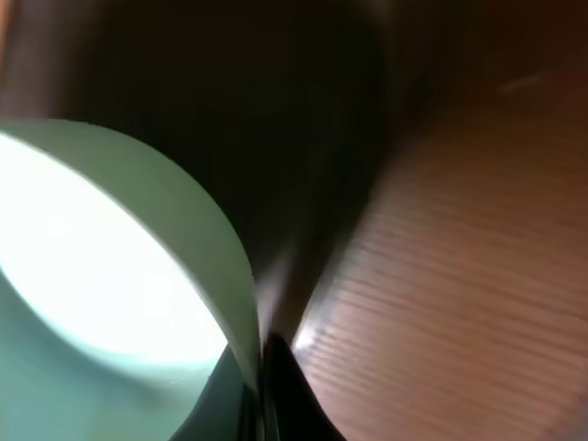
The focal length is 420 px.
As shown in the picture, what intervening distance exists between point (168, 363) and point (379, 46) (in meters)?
0.118

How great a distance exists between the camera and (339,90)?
121 millimetres

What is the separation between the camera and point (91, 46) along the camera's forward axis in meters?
0.127

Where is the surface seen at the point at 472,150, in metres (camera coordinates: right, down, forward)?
(0.049, -0.020, 0.122)

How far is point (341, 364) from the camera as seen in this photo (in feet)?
0.516

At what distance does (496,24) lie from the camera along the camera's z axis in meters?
0.109

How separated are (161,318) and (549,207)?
0.121m

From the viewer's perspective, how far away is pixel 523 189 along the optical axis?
0.405ft

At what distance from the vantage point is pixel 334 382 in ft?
0.529

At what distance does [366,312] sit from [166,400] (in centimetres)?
7.3

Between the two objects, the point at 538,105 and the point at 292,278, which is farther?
the point at 292,278

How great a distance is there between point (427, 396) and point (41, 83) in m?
0.177

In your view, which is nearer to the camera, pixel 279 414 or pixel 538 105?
pixel 279 414

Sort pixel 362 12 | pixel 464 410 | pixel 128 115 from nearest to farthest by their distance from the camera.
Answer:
pixel 362 12, pixel 128 115, pixel 464 410

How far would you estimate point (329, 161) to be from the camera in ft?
0.424

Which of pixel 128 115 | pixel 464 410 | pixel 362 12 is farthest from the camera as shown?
pixel 464 410

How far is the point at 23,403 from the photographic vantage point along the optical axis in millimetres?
124

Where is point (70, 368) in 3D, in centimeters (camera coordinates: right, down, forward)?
(-7.7, 5.1, 13.5)

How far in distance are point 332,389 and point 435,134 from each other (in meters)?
0.101

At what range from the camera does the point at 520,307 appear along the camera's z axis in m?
0.137

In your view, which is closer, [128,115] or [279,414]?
[279,414]

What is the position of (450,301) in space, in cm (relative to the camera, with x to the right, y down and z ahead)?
(5.0, 2.6, 14.0)

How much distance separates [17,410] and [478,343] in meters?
0.151
